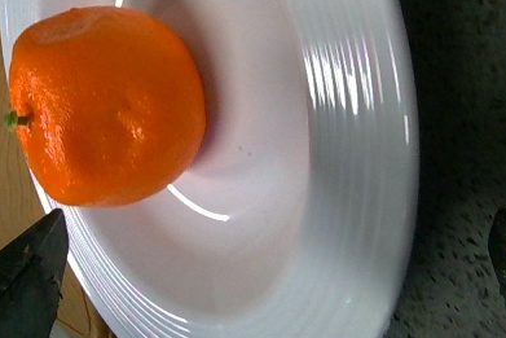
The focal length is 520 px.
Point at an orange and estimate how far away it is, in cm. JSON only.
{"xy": [105, 84], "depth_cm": 15.2}
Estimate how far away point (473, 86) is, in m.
0.117
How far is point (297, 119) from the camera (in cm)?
15.2
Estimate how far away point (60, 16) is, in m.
0.170
